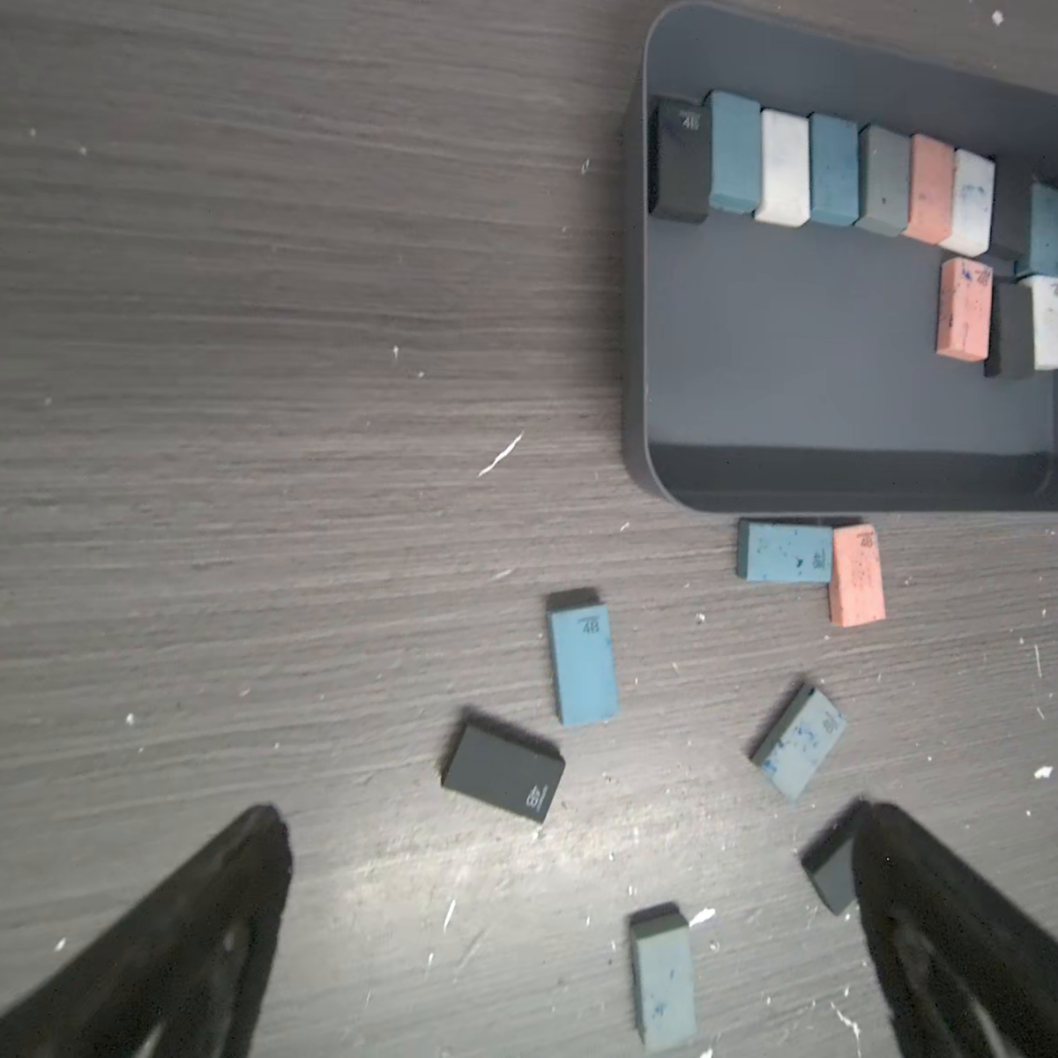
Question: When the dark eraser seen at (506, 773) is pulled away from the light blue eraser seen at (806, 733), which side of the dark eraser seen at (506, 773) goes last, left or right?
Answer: right

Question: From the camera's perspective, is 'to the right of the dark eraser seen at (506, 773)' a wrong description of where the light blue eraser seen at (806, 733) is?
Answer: no

